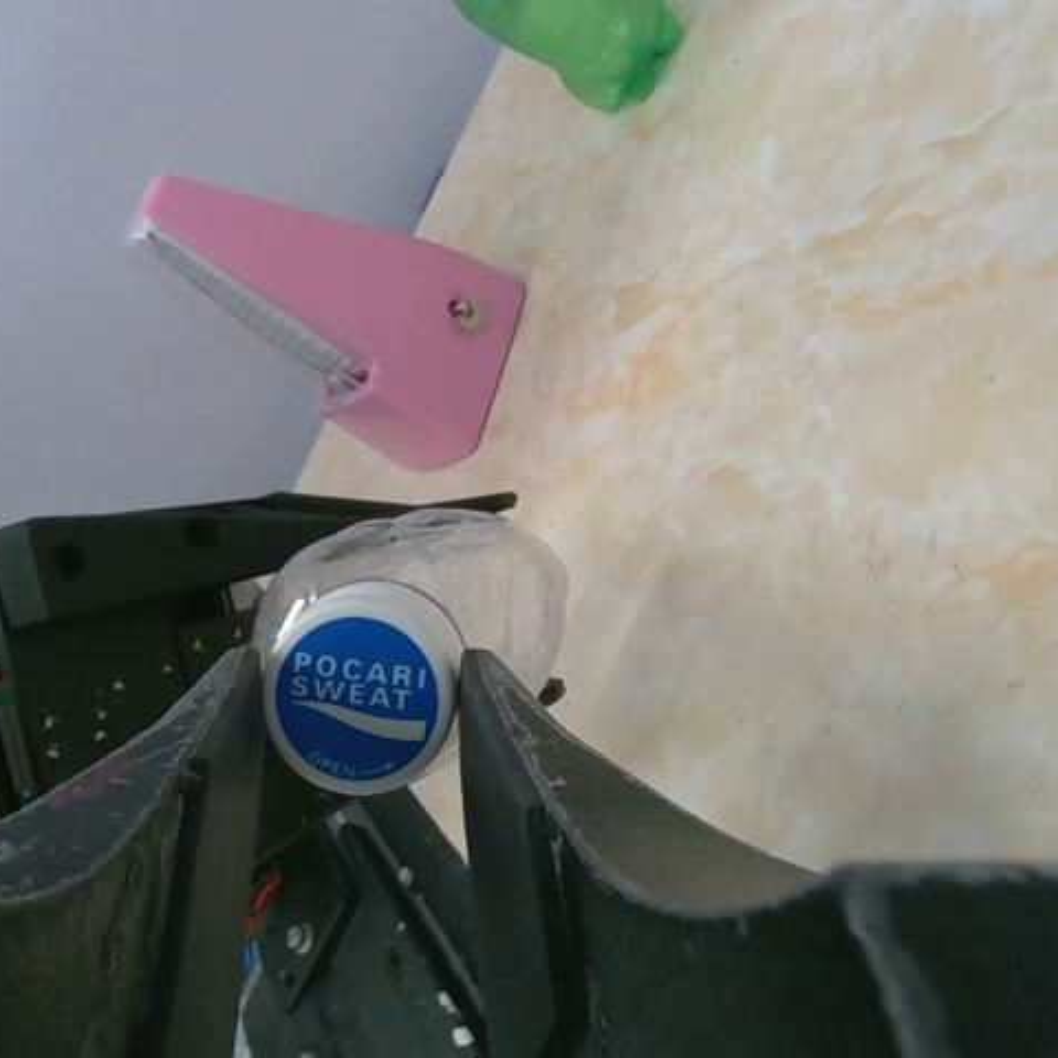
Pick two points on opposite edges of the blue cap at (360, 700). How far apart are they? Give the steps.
Physical size: about 3.1 cm
Endpoints: (350, 794), (373, 582)
Size in the image = sqrt((373 - 350)^2 + (794 - 582)^2) = 213 px
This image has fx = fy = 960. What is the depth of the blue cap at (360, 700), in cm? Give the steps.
Depth = focal length * physical size / size in the image = 960 * 3.1 / 213 = 14.0 cm
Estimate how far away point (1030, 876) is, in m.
0.034
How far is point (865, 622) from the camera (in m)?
0.269
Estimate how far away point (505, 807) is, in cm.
9.6
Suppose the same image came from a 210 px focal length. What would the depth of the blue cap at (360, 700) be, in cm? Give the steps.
Depth = focal length * physical size / size in the image = 210 * 3.1 / 213 = 3.1 cm
